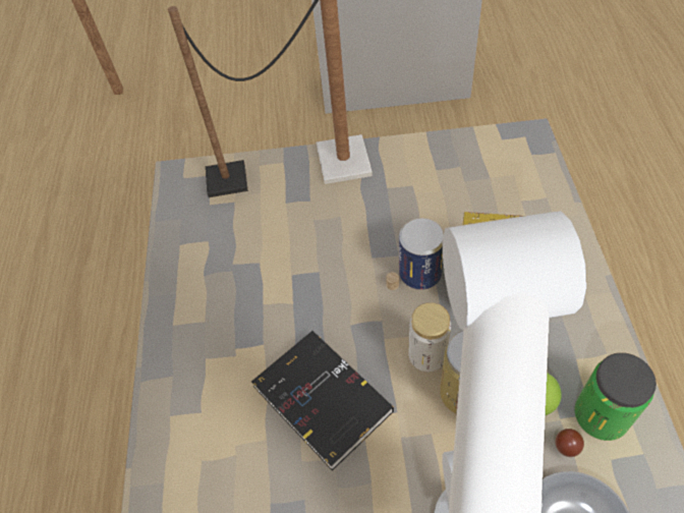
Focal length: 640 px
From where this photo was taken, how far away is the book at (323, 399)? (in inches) approximately 38.2 inches
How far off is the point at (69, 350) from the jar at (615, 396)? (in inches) approximately 58.5 inches
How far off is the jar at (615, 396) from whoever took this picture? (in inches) approximately 32.3 inches
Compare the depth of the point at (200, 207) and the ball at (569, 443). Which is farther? the point at (200, 207)
